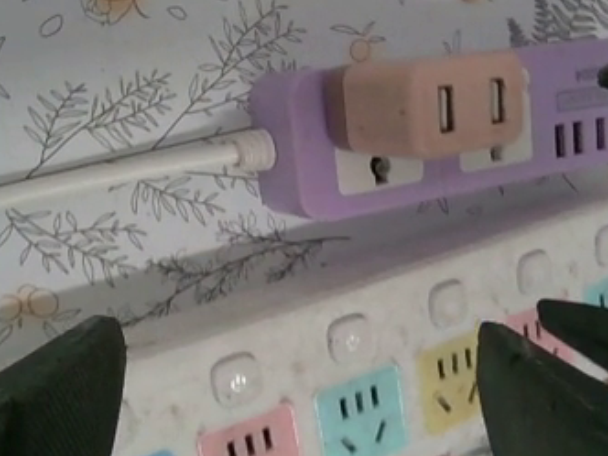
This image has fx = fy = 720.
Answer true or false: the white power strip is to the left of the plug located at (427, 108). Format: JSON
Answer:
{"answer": "true"}
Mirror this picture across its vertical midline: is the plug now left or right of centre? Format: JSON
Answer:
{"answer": "left"}
